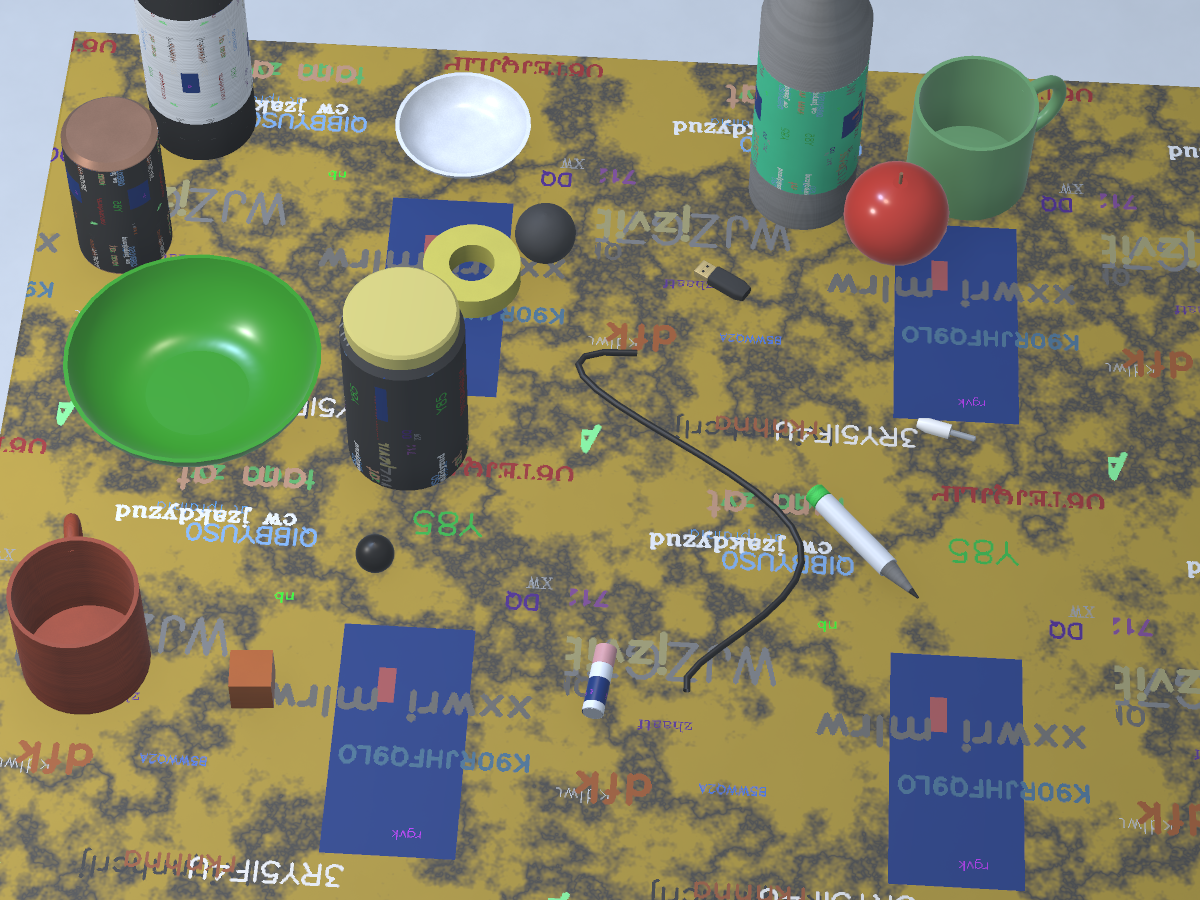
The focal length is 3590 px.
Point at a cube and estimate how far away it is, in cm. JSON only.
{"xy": [251, 679], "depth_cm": 230.0}
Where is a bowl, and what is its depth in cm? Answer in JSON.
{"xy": [463, 125], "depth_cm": 259.4}
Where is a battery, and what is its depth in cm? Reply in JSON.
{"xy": [599, 681], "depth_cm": 231.7}
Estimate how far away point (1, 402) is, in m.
3.324
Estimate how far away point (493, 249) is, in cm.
251.1
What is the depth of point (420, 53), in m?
2.638
